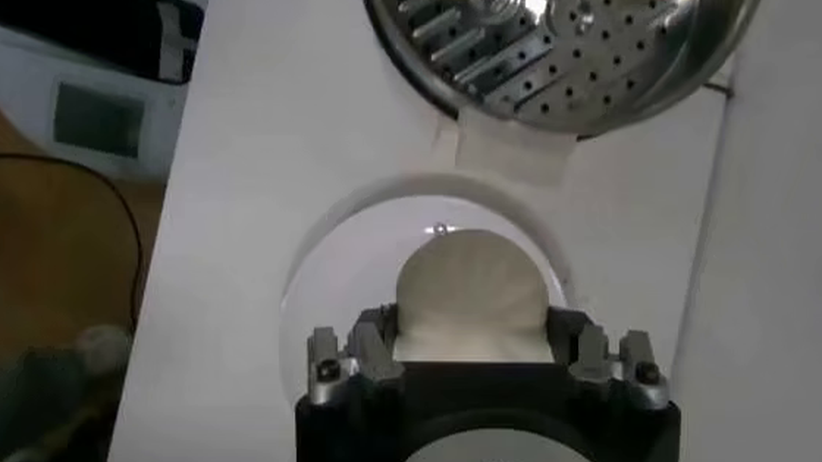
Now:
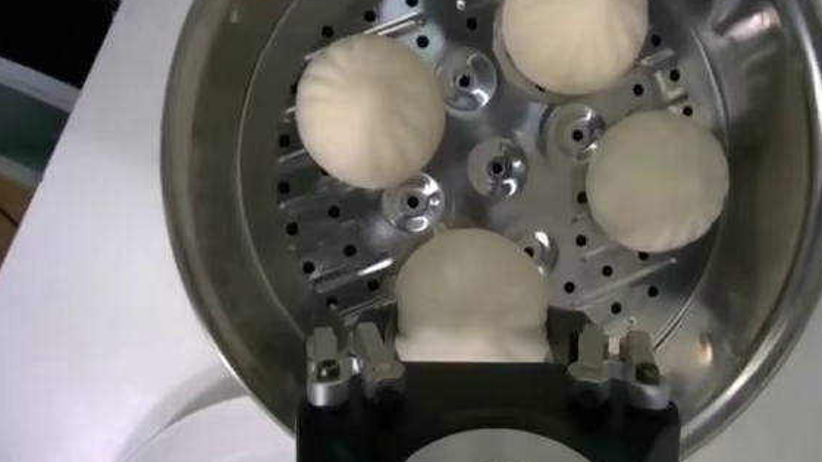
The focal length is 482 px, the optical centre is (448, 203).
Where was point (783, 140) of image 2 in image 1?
out of view
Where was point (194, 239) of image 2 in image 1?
out of view
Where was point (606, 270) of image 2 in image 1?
[629, 19]
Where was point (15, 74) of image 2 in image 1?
[83, 74]
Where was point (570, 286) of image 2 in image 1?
[605, 34]
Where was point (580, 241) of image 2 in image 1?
[607, 0]
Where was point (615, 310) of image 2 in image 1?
[640, 48]
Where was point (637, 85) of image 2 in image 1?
out of view
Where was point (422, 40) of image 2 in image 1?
out of view
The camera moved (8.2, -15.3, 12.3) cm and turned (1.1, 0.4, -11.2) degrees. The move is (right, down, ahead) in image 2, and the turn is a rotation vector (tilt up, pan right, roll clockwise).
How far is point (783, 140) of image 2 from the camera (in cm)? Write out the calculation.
Match in image 1: out of view, so can't triangulate
Depth: about 24.0 cm
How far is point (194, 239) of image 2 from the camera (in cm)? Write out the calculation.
Match in image 1: out of view, so can't triangulate
Depth: about 19.3 cm
